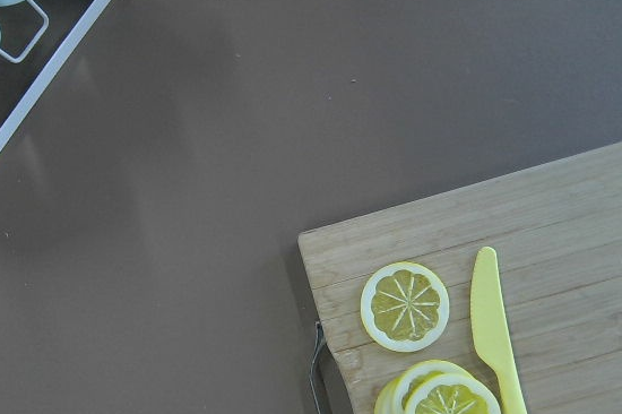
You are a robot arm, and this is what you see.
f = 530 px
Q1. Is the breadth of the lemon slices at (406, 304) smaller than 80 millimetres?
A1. yes

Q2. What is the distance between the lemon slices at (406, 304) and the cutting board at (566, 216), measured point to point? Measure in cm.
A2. approximately 12.3 centimetres

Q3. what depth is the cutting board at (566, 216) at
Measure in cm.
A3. approximately 35.0 centimetres

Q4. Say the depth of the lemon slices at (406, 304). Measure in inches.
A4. approximately 13.6 inches

